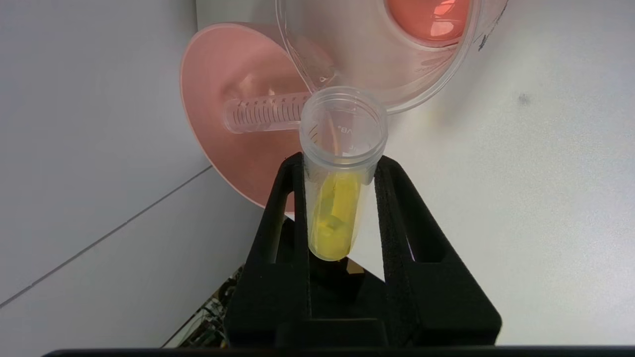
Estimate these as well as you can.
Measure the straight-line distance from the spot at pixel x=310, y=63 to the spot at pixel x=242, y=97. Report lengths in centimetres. Around 15.2 centimetres, point to point.
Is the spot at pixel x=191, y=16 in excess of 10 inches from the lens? Yep.
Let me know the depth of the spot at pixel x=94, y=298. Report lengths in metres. Its depth is about 0.383 metres.
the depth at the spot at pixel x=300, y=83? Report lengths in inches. Depth: 10.4 inches.
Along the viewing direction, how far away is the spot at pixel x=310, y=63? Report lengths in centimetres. Depth: 14.9 centimetres.
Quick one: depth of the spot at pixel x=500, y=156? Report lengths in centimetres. 22.0 centimetres or so.
